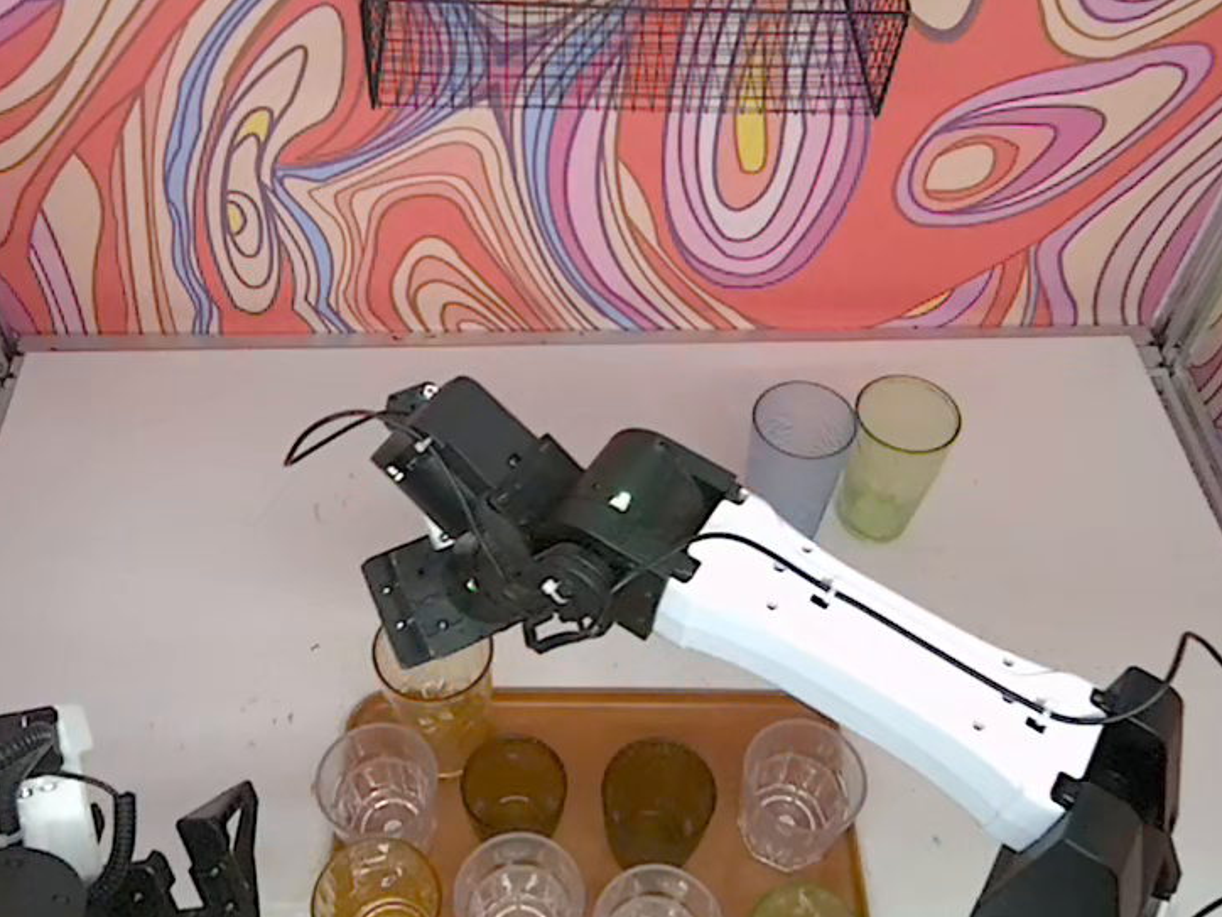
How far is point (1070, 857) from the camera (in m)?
0.467
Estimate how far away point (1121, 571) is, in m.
1.060
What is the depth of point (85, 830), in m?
0.578
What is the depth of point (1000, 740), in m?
0.491
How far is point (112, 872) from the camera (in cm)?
55.4
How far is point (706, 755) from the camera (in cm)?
84.7
